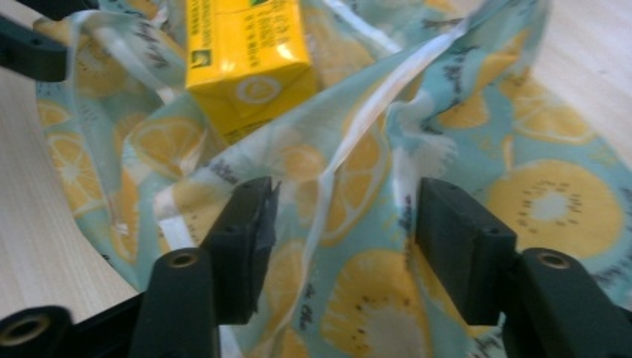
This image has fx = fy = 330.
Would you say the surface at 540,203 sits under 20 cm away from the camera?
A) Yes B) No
A) Yes

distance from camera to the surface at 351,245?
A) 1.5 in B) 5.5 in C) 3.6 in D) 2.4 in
C) 3.6 in

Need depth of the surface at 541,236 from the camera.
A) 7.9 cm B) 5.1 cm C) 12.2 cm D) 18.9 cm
C) 12.2 cm

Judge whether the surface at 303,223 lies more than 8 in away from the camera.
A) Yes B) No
B) No

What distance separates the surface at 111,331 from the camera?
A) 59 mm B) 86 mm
A) 59 mm

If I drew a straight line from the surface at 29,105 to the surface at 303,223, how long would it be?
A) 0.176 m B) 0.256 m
B) 0.256 m

